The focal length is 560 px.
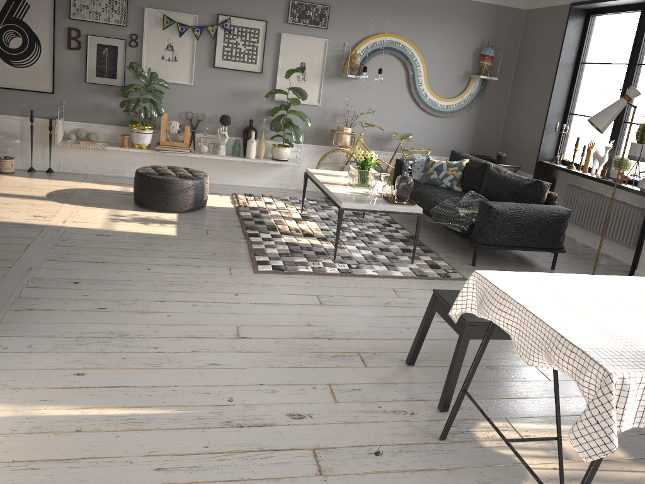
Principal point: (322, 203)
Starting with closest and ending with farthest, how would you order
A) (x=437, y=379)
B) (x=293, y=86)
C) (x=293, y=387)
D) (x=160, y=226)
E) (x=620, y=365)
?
(x=620, y=365)
(x=293, y=387)
(x=437, y=379)
(x=160, y=226)
(x=293, y=86)

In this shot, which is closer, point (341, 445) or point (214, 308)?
point (341, 445)

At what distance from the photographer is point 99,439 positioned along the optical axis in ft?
7.18

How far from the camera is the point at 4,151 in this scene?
19.5ft

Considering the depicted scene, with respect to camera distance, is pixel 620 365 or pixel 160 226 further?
pixel 160 226

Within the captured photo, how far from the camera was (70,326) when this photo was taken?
9.89 ft

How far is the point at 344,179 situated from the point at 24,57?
12.4 ft

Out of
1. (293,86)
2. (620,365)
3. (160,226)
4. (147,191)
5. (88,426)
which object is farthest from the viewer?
(293,86)

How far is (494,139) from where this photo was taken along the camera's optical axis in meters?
7.65

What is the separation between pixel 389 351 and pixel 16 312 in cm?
210

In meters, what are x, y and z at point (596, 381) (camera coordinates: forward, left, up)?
(1.63, -0.80, -0.52)

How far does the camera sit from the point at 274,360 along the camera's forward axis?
2.95 m

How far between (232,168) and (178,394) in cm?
461

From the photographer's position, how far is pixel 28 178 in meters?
6.02

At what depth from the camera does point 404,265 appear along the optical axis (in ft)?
15.3

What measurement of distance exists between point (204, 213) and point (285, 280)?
70.5 inches

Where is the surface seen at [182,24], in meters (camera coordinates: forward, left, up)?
(6.34, 1.59, 2.04)

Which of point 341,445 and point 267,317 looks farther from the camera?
point 267,317

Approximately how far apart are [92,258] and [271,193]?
297cm

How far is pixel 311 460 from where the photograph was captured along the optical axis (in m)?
2.23

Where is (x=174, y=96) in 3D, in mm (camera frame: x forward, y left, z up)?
(6564, 1747, 1269)

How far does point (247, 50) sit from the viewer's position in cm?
660

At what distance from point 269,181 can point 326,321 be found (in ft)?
12.4
